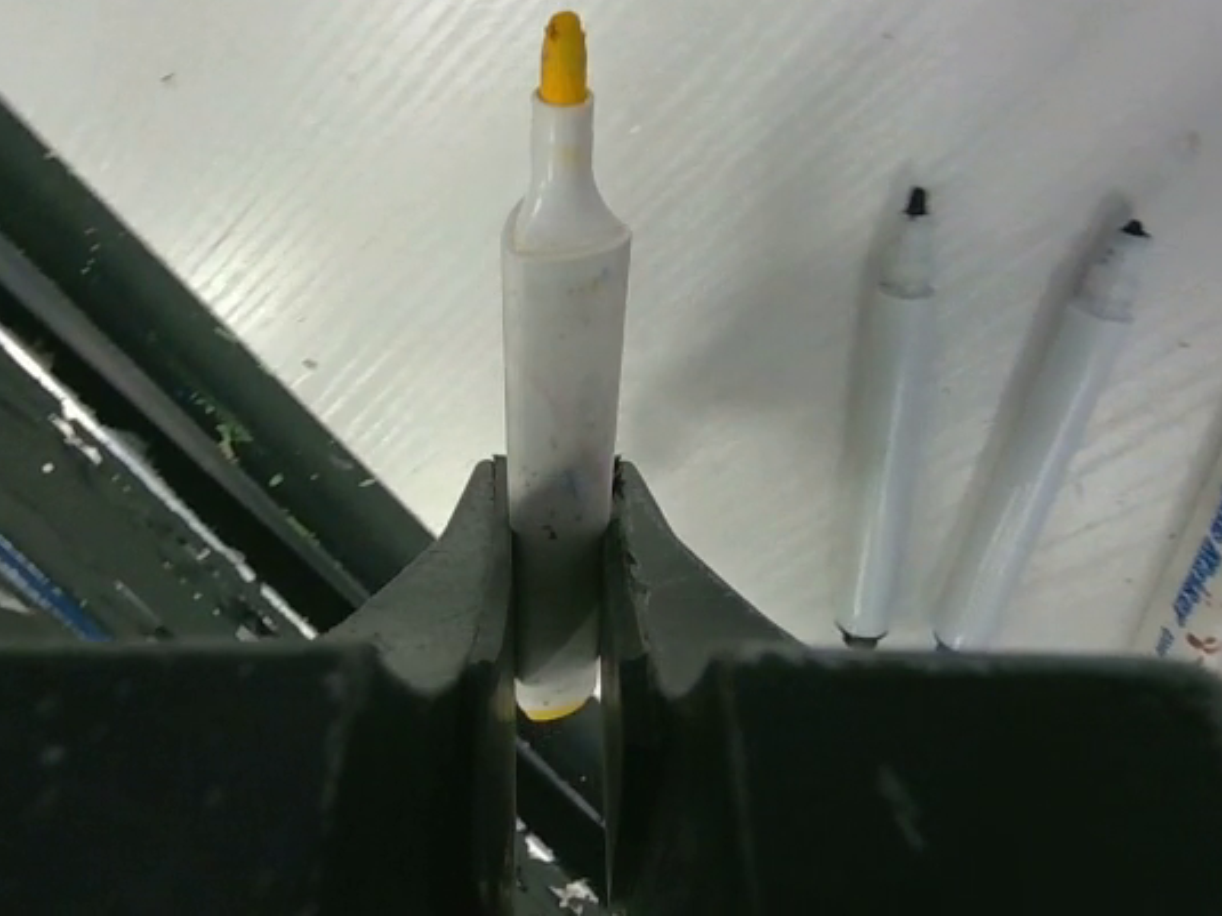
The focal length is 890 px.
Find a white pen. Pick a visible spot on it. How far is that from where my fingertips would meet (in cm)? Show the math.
Where the fingertips would meet: pixel (564, 471), depth ≈ 14.9 cm
White pen: pixel (1035, 458), depth ≈ 14.5 cm
Forward = object depth − fingertip depth = 14.5 − 14.9 = -0.4 cm
Right of the fingertips ≈ 7.7 cm
Down from the fingertips ≈ -0.3 cm
Total distance = √(forward² + right² + down²) = √((-0.4)² + 7.7² + (-0.3)²) = 7.7 cm
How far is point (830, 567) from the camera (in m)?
0.169
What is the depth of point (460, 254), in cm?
16.2
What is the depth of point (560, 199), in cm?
8.5
